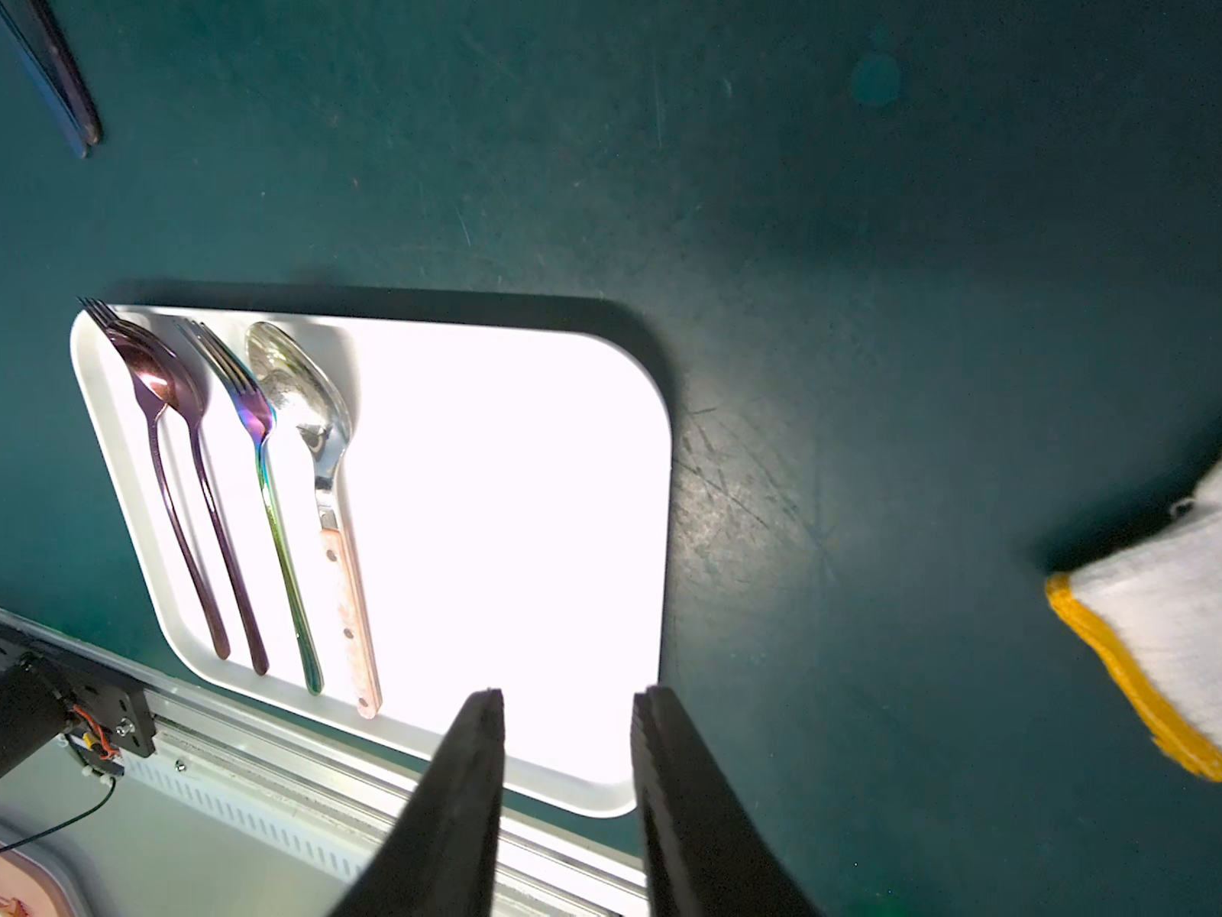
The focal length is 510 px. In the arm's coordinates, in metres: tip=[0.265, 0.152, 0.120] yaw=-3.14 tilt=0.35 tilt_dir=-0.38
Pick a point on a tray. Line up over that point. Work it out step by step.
Tray: at (505, 469)
Spot straight below the gripper: (662, 497)
Gap right in the picture ≈ -0.065 m
Gap up in the picture ≈ -0.001 m
Picture right, in the arm's axes = (cos(yaw), sin(yaw)) = (cos(-3.14), sin(-3.14)) = (-1.000, -0.002)
Picture up, in the arm's axes = (-sin(yaw), cos(yaw)) = (0.002, -1.000)
Move = gap right × picture right + gap up × picture up = -0.065 × (-1.000, -0.002) + (-0.001) × (0.002, -1.000) = (0.065, 0.001) m
Target = tip + move = (0.265, 0.152) + (0.065, 0.001) = (0.330, 0.153) m
Length of the move = √(0.065² + 0.001²) = 0.065 m
Already lined up (within 0.02 m)? 0.065 ≥ 0.02, so no
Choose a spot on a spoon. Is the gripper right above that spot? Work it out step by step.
Spoon: at (301, 393)
Spot straight below the gripper: (662, 497)
Gap right in the picture ≈ -0.155 m
Gap up in the picture ≈ 0.024 m
Picture right, in the arm's axes = (cos(yaw), sin(yaw)) = (cos(-3.14), sin(-3.14)) = (-1.000, -0.002)
Picture up, in the arm's axes = (-sin(yaw), cos(yaw)) = (0.002, -1.000)
Move = gap right × picture right + gap up × picture up = -0.155 × (-1.000, -0.002) + 0.024 × (0.002, -1.000) = (0.155, -0.024) m
Target = tip + move = (0.265, 0.152) + (0.155, -0.024) = (0.420, 0.128) m
Length of the move = √(0.155² + (-0.024)²) = 0.157 m
Lined up (within 0.02 m)? 0.157 ≥ 0.02, so no
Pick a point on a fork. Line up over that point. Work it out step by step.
Fork: at (255, 412)
Spot straight below the gripper: (662, 497)
Gap right in the picture ≈ -0.192 m
Gap up in the picture ≈ 0.011 m
Picture right, in the arm's axes = (cos(yaw), sin(yaw)) = (cos(-3.14), sin(-3.14)) = (-1.000, -0.002)
Picture up, in the arm's axes = (-sin(yaw), cos(yaw)) = (0.002, -1.000)
Move = gap right × picture right + gap up × picture up = -0.192 × (-1.000, -0.002) + 0.011 × (0.002, -1.000) = (0.192, -0.011) m
Target = tip + move = (0.265, 0.152) + (0.192, -0.011) = (0.457, 0.141) m
Length of the move = √(0.192² + (-0.011)²) = 0.192 m
Already lined up (within 0.02 m)? 0.192 ≥ 0.02, so no
